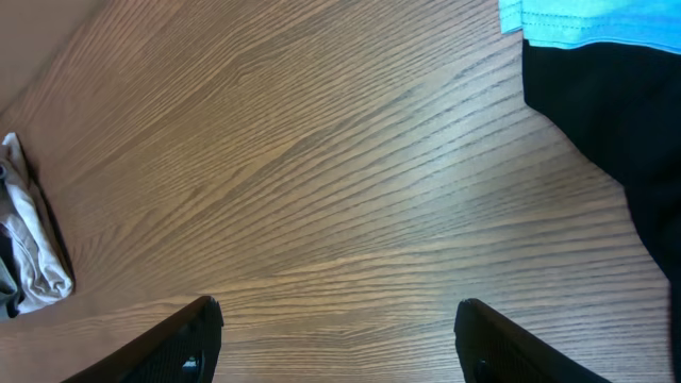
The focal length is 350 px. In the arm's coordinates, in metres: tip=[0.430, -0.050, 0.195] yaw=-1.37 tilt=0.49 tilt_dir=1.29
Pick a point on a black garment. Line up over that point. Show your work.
Black garment: at (603, 85)
Going straight down, the gripper lands at: (448, 185)
Error right in the image ≈ 0.087 m
Error up in the image ≈ 0.072 m
Image right, in the arm's axes = (cos(yaw), sin(yaw)) = (cos(-1.37), sin(-1.37)) = (0.199, -0.980)
Image up, in the arm's axes = (-sin(yaw), cos(yaw)) = (0.980, 0.199)
Move = error right × image right + error up × image up = 0.087 × (0.199, -0.980) + 0.072 × (0.980, 0.199) = (0.088, -0.071) m
New position = tip + move = (0.430, -0.050) + (0.088, -0.071) = (0.518, -0.121) m
Distance to move = √(0.088² + (-0.071)²) = 0.113 m
Lined up before the move (within 0.02 m)? 0.113 ≥ 0.02, so no
